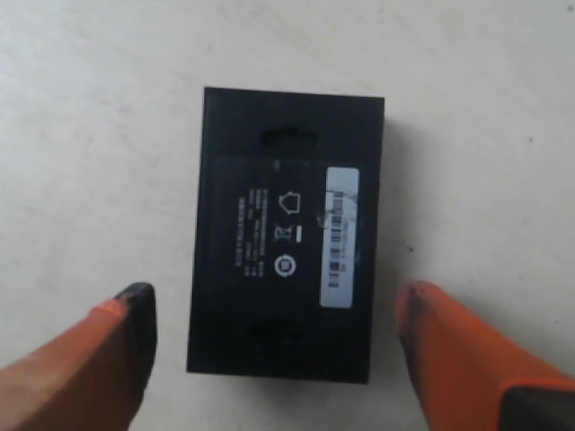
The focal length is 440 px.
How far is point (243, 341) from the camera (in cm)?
12.5
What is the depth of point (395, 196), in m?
0.15
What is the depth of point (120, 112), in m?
0.15
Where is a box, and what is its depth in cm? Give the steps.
Location: (286, 229)
Edges: (277, 376), (294, 93)
Apparent size = √((294 − 277)² + (376 − 93)²) = 284 px
Real size ≈ 8.0 cm
Depth = focal length × real size / apparent size = 440 × 8.0 / 284 = 12.4 cm
